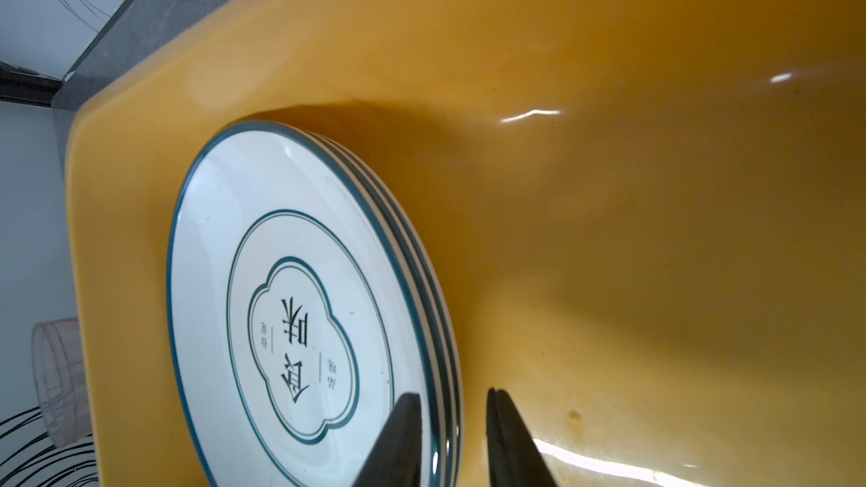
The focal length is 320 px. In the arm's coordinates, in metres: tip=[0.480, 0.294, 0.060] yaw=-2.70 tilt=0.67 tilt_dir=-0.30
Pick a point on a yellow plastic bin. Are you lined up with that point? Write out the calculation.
Yellow plastic bin: at (631, 116)
Where the gripper would land, going straight down: (451, 403)
Offset right in the picture: about 0.046 m
Offset up in the picture: about 0.080 m
Picture right, in the arm's axes = (cos(yaw), sin(yaw)) = (cos(-2.70), sin(-2.70)) = (-0.904, -0.427)
Picture up, in the arm's axes = (-sin(yaw), cos(yaw)) = (0.427, -0.904)
Move = offset right * picture right + offset up * picture up = 0.046 * (-0.904, -0.427) + 0.080 * (0.427, -0.904) = (-0.007, -0.092) m
New position = tip + move = (0.480, 0.294) + (-0.007, -0.092) = (0.473, 0.202) m
Distance to move = sqrt((-0.007)^2 + (-0.092)^2) = 0.092 m
Lined up (within 0.02 m)? 0.092 >= 0.02, so no
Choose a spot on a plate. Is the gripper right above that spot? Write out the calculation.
Plate: at (309, 319)
Where the gripper would land, going straight down: (451, 403)
Offset right in the picture: about -0.086 m
Offset up in the picture: about 0.006 m
Picture right, in the arm's axes = (cos(yaw), sin(yaw)) = (cos(-2.70), sin(-2.70)) = (-0.904, -0.427)
Picture up, in the arm's axes = (-sin(yaw), cos(yaw)) = (0.427, -0.904)
Move = offset right * picture right + offset up * picture up = -0.086 * (-0.904, -0.427) + 0.006 * (0.427, -0.904) = (0.080, 0.031) m
New position = tip + move = (0.480, 0.294) + (0.080, 0.031) = (0.560, 0.325) m
Distance to move = sqrt(0.080^2 + 0.031^2) = 0.086 m
Lined up (within 0.02 m)? 0.086 >= 0.02, so no
